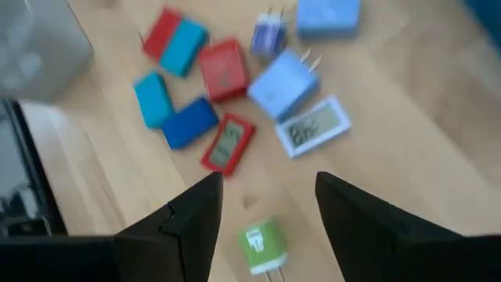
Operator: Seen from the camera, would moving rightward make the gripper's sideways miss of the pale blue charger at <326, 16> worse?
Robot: No
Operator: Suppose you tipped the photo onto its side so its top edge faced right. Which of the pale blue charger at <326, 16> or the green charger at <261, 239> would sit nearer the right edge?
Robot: The pale blue charger
